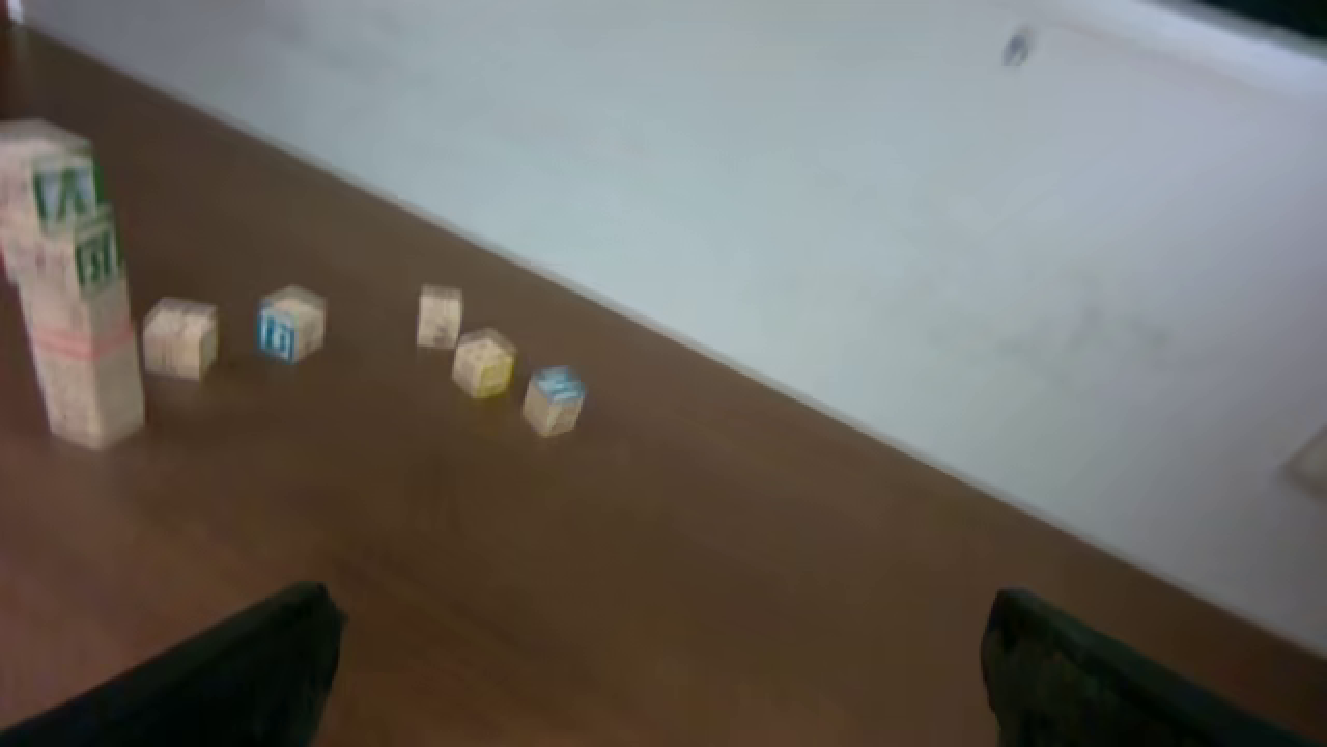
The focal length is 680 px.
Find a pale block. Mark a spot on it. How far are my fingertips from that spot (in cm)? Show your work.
Where the fingertips would meet: at (656, 619), depth ≈ 9.5 cm
Pale block: at (486, 353), depth ≈ 49.1 cm
Forward = object depth − fingertip depth = 49.1 − 9.5 = 39.6 cm
Right of the fingertips ≈ -12.5 cm
Down from the fingertips ≈ -4.8 cm
Straight-line distance = √(forward² + right² + down²) = √(39.6² + (-12.5)² + (-4.8)²) = 41.8 cm
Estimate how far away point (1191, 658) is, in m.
0.514
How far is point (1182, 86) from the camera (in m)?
0.455
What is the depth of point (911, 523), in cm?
54.2
